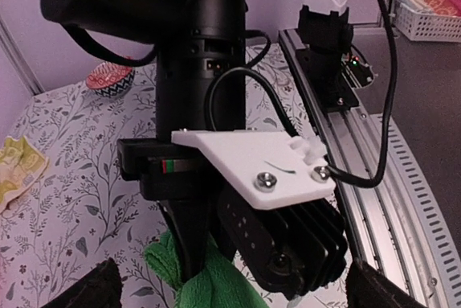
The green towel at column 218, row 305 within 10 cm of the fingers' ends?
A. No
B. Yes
B
